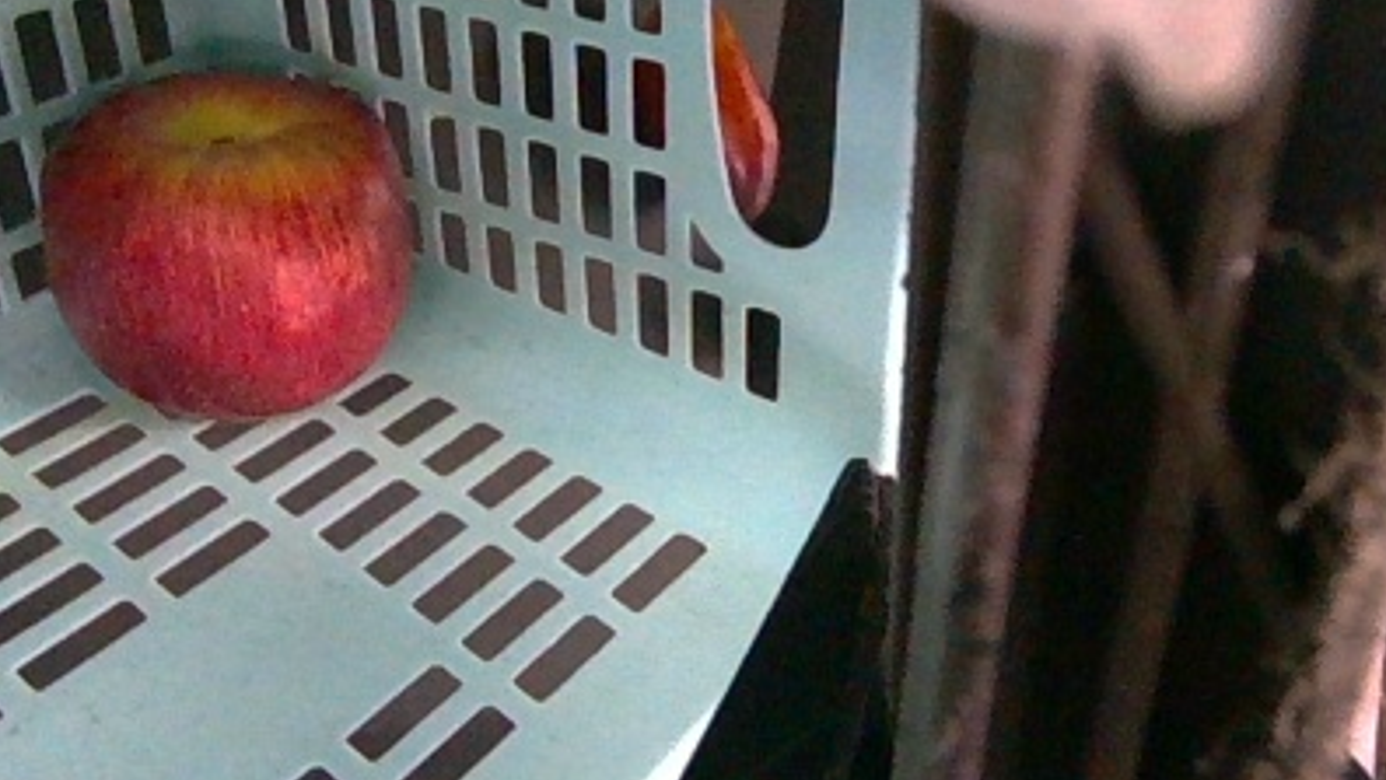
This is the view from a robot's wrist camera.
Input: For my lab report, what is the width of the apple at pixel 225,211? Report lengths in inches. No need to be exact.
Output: 3in.
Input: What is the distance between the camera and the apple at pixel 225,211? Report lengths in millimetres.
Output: 289mm.
